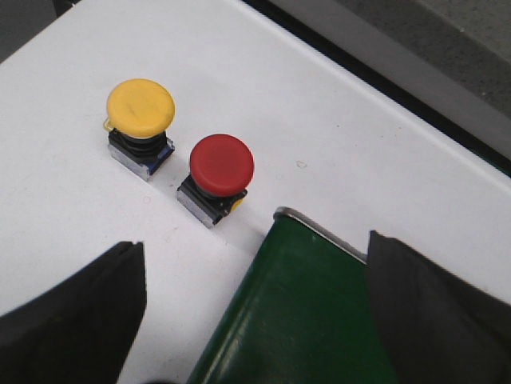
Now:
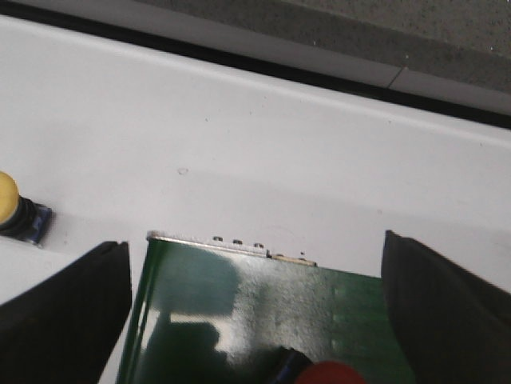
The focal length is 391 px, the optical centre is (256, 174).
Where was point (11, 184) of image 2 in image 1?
[171, 105]
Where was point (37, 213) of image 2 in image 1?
[165, 145]
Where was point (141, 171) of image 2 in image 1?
[262, 148]
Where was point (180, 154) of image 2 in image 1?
[303, 147]
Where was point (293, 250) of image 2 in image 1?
hidden
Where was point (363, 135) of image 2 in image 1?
[482, 204]
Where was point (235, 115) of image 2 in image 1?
[364, 132]
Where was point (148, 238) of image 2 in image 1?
[277, 214]
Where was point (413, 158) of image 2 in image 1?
out of view
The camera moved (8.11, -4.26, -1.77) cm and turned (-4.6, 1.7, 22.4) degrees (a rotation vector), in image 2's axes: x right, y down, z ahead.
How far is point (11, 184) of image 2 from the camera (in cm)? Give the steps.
Same point in image 1: (171, 105)
Lens distortion: small
With the camera's turn undone = (171, 105) rotated by (4.6, -1.7, -22.4) degrees = (131, 113)
Disparity in x = 131 - 11 = 120 px
Pixels from centre = 131 - 256 = -125 px
Depth = (focal length * move right - pixels from centre * move ahead) / disparity = (391 * 8.11 - (-125) * (-1.77)) / 120 = (3171.01 - 221.25) / 120 = 2949.76 / 120 = 24.6 cm
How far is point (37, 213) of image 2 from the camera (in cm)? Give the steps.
Same point in image 1: (165, 145)
Lens distortion: small
With the camera's turn undone = (165, 145) rotated by (4.6, -1.7, -22.4) degrees = (142, 153)
Disparity in x = 142 - 37 = 105 px
Pixels from centre = 142 - 256 = -114 px
Depth = (focal length * move right - pixels from centre * move ahead) / disparity = (391 * 8.11 - (-114) * (-1.77)) / 105 = (3171.01 - 201.78) / 105 = 2969.23 / 105 = 28.3 cm
